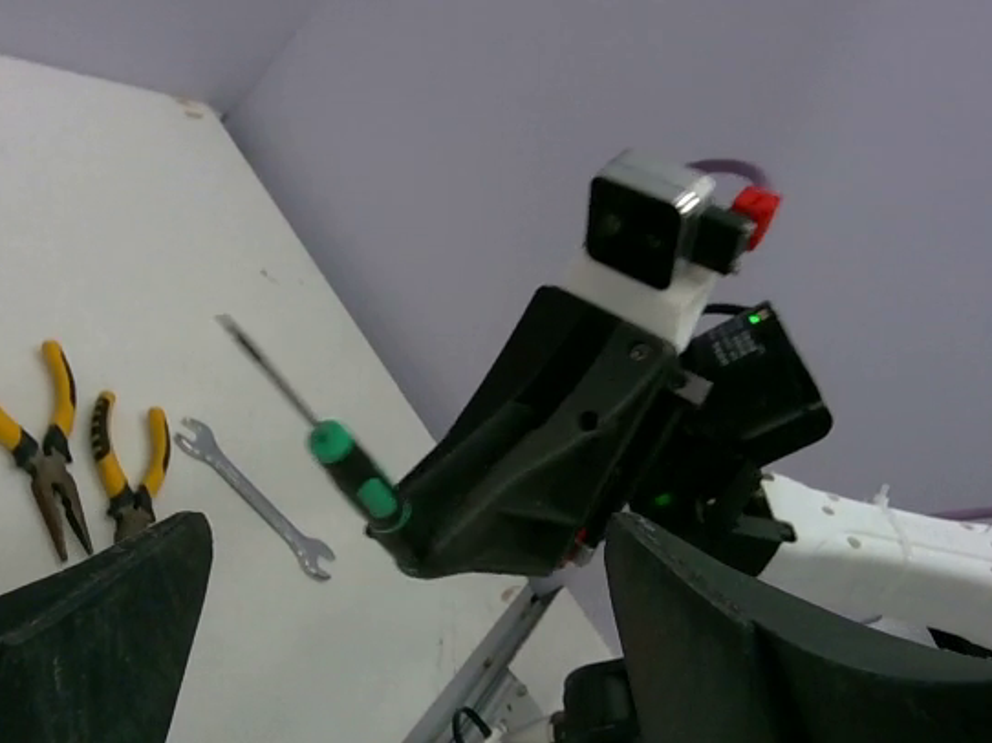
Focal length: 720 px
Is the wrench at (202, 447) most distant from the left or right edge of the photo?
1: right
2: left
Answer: 1
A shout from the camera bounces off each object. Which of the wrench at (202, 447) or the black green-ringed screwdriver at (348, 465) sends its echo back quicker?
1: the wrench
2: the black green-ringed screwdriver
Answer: 2
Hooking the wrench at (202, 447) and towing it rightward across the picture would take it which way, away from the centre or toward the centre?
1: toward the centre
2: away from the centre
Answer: 1
